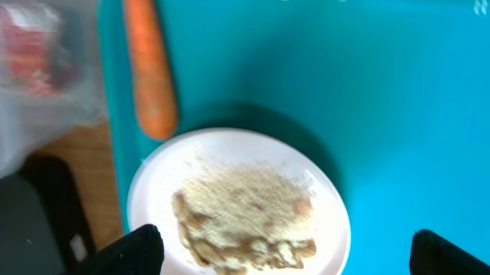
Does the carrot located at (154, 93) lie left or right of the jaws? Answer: left
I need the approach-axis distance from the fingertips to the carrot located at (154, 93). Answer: 5.4 in
